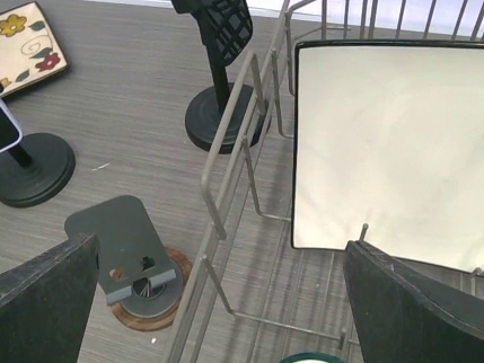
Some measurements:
Is the square plate at <442, 145> positioned nearer to the camera than the dish rack at <264, 301>, or farther away from it? Pick closer or farther.
(A) farther (B) closer
(B) closer
right or left: to end up in the horizontal centre of the frame, which way does the square plate at <442, 145> move?
(A) left (B) right
(A) left
Which direction should the gripper move sideways to line up with the dish rack at <264, 301>?
(A) right (B) left
(A) right
As seen in the frame, should the dish rack at <264, 301> be carried up or down to reach the square plate at <442, 145>?
(A) up (B) down
(A) up
